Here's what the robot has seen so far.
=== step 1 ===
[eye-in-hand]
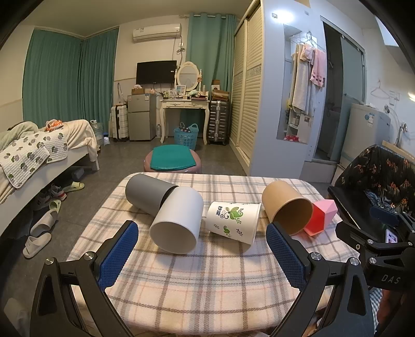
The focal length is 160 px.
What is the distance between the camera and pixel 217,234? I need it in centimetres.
~26.9 cm.
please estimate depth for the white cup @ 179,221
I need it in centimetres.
~20.1 cm.
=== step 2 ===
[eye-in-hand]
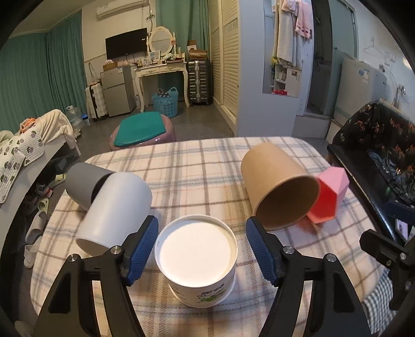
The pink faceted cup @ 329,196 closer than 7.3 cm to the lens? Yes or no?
No.
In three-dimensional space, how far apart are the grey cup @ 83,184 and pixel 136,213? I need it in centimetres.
~9.4 cm.
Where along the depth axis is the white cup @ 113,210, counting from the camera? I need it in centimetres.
~13.6 cm.
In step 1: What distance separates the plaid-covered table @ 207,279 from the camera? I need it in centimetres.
~18.8 cm.
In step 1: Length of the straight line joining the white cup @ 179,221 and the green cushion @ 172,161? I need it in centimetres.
~47.8 cm.
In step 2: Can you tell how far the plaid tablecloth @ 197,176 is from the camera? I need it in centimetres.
~26.5 cm.
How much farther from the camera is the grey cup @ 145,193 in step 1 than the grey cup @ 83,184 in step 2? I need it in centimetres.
10.4 cm.
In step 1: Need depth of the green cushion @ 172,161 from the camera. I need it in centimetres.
~65.3 cm.
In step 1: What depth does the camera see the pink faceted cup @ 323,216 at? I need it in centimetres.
~22.6 cm.
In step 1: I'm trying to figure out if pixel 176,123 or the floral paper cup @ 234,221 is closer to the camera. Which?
The floral paper cup @ 234,221.
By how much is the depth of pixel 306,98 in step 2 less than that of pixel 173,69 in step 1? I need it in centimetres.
110.9 cm.
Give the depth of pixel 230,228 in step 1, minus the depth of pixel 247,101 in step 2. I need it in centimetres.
-93.6 cm.
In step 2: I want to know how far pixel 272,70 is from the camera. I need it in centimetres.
~100.2 cm.
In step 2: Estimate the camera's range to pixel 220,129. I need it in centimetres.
~158.9 cm.
